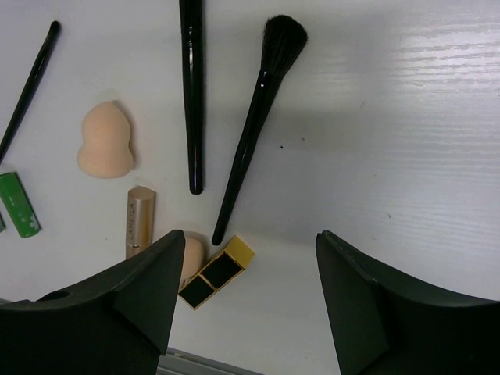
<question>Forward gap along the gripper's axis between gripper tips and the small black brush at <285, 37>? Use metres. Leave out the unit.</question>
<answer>0.100</answer>
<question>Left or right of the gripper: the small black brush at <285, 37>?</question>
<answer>right</answer>
